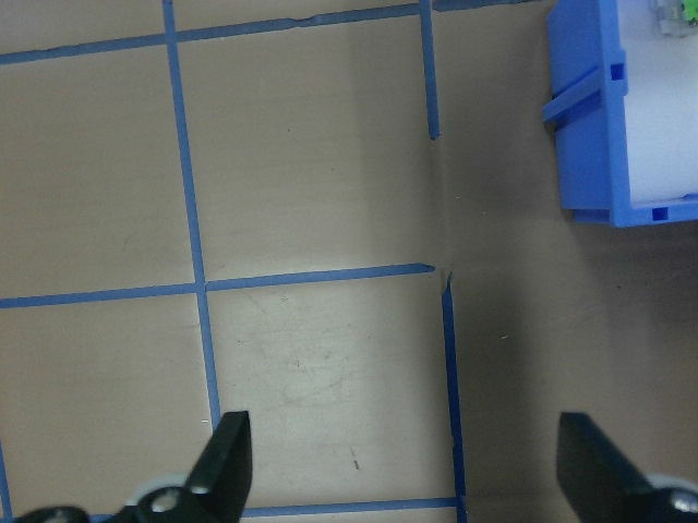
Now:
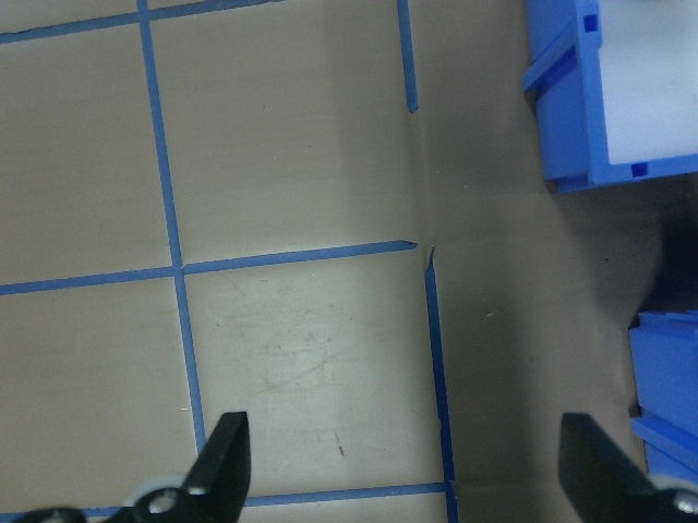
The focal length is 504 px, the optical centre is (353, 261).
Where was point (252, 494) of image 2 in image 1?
[269, 504]
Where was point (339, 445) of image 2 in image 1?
[354, 459]
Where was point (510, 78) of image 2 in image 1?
[531, 108]
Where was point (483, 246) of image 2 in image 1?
[500, 271]
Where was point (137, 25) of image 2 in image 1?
[165, 46]
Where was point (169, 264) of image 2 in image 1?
[192, 280]
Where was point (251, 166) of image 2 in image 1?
[274, 187]
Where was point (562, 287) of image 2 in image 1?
[575, 312]
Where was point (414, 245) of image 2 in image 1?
[432, 268]
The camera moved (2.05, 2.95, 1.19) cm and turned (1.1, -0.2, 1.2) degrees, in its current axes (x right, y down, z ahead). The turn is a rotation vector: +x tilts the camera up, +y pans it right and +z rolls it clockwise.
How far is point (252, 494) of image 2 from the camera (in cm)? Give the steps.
In image 1: (269, 504)
Lens distortion: small
With the camera's turn undone = (269, 504) rotated by (-1.1, 0.2, -1.2) degrees = (275, 518)
Disparity in y = 518 - 494 = 24 px
Pixels from centre = 518 - 261 = 257 px
Depth = (focal length * move down - pixels from centre * move ahead) / disparity = (504 * 2.95 - 257 * 1.19) / 24 = (1486.8 - 305.83) / 24 = 1180.97 / 24 = 49.2 cm
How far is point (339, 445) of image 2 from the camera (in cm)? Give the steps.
In image 1: (354, 459)
Lens distortion: small
With the camera's turn undone = (354, 459) rotated by (-1.1, 0.2, -1.2) degrees = (360, 470)
Disparity in y = 470 - 445 = 25 px
Pixels from centre = 470 - 261 = 209 px
Depth = (focal length * move down - pixels from centre * move ahead) / disparity = (504 * 2.95 - 209 * 1.19) / 25 = (1486.8 - 248.71) / 25 = 1238.09 / 25 = 49.5 cm
